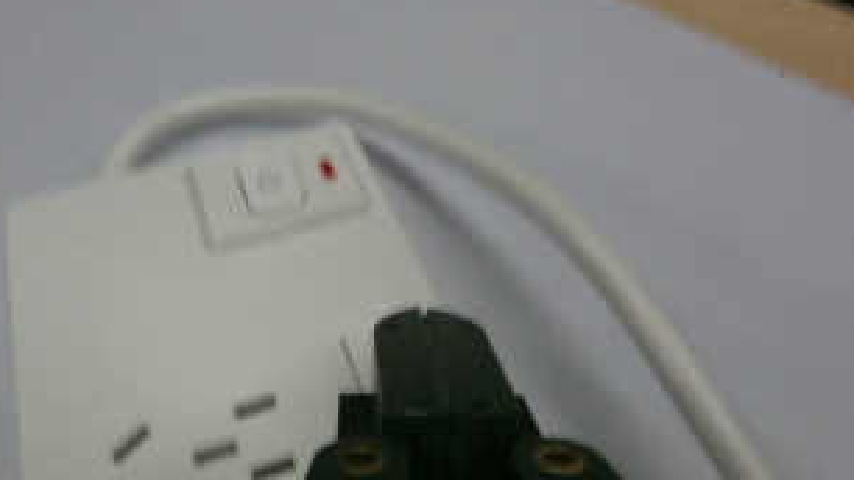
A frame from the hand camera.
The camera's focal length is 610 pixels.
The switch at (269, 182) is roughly 0.013 m across.
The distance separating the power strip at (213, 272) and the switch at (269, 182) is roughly 0.026 m.
